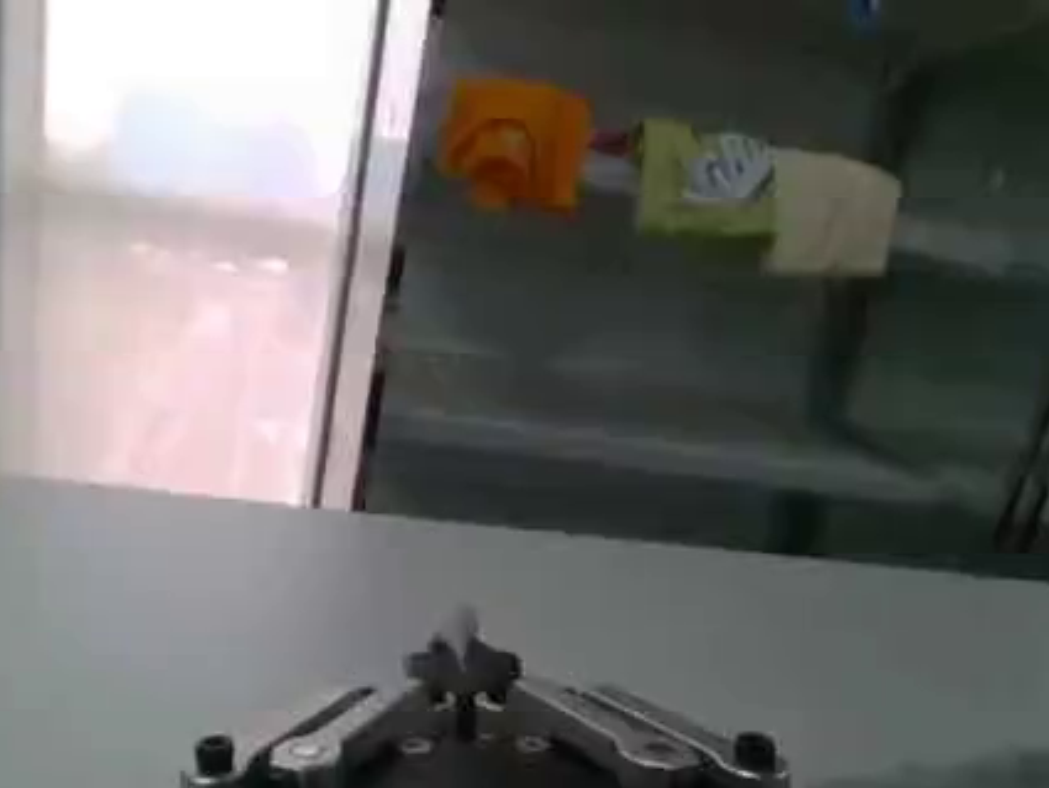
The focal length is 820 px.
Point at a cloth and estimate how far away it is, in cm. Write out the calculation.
Pixel: (514, 132)
Endpoints: (443, 135), (580, 155)
Apparent size = √((580 - 443)² + (155 - 135)²) = 138 px
True size ≈ 17.0 cm
Distance from the camera = focal length × true size / apparent size = 820 × 17.0 / 138 = 101.0 cm
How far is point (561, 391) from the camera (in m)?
1.33
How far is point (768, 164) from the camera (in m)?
1.05
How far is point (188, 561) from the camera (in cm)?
43.9
